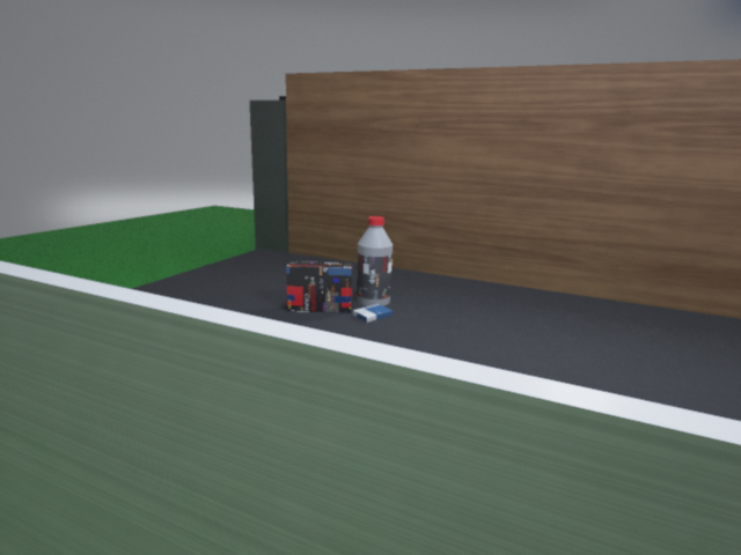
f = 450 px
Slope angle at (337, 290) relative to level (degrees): 90
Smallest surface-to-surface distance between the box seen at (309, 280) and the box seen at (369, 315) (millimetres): 12
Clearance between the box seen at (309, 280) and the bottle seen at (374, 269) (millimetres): 25
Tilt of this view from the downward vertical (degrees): 73
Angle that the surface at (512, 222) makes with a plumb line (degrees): 0
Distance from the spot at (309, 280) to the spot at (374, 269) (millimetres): 128
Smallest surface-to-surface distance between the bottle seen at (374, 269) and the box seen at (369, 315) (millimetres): 13
